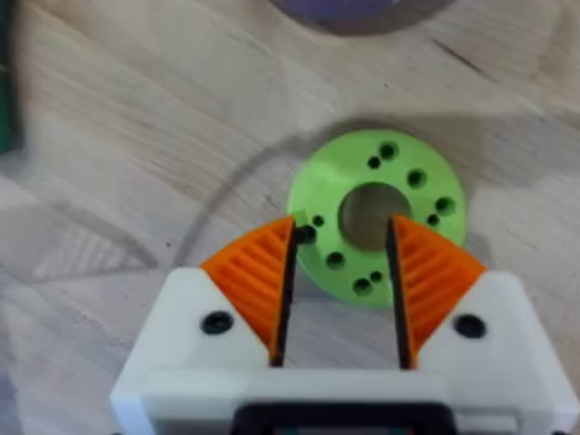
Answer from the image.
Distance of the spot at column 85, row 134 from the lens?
The camera is 0.251m from the spot at column 85, row 134.
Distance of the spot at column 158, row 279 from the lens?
The camera is 0.256m from the spot at column 158, row 279.
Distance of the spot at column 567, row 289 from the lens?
The camera is 0.224m from the spot at column 567, row 289.
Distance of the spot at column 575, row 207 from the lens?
The camera is 0.218m from the spot at column 575, row 207.
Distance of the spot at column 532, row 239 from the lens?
The camera is 0.224m from the spot at column 532, row 239.
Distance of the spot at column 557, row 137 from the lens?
The camera is 0.215m from the spot at column 557, row 137.
